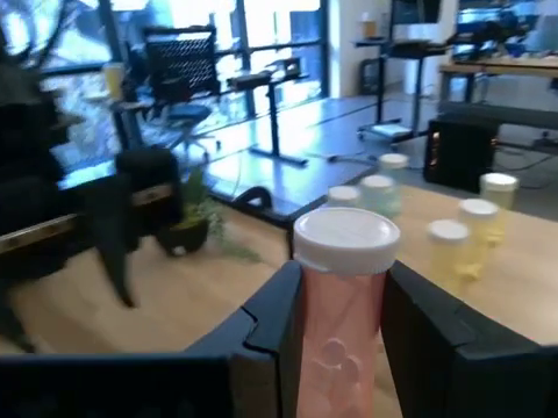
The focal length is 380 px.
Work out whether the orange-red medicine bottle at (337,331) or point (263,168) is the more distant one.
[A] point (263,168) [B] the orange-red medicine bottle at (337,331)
[A]
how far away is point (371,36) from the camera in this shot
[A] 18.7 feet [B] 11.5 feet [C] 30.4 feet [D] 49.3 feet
[B]
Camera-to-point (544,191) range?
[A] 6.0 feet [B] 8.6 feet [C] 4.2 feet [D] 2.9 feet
[B]
